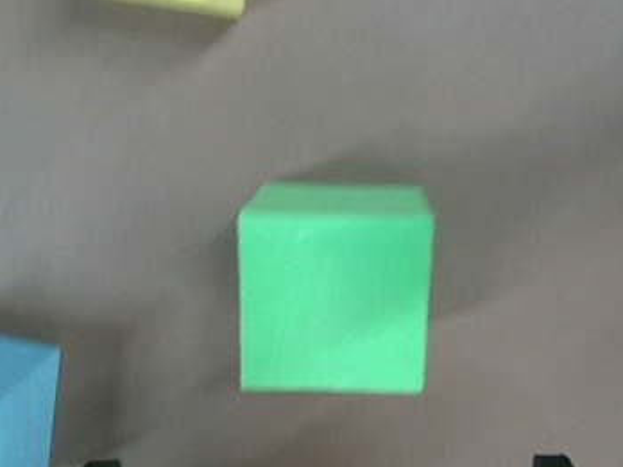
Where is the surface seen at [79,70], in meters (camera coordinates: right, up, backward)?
(-0.089, 0.063, -0.273)

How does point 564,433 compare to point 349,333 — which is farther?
point 564,433

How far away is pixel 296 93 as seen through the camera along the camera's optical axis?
26.9 cm

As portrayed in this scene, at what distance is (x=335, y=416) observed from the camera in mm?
299

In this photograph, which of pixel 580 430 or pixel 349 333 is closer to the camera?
pixel 349 333

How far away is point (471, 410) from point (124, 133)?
0.184 metres

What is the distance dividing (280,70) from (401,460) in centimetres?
17.4

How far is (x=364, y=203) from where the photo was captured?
0.239 meters

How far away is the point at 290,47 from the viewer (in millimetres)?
266

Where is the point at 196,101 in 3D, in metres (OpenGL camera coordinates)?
(-0.044, 0.051, -0.272)

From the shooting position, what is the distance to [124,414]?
30.3 centimetres

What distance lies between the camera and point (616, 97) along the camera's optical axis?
261 mm

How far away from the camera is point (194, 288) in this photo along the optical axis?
0.949ft

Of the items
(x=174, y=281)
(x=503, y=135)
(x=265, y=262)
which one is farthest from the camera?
(x=174, y=281)

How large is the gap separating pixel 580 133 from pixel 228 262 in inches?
5.93

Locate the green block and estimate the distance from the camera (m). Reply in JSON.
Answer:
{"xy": [333, 285], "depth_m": 0.223}

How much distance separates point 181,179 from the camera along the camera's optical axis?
280mm
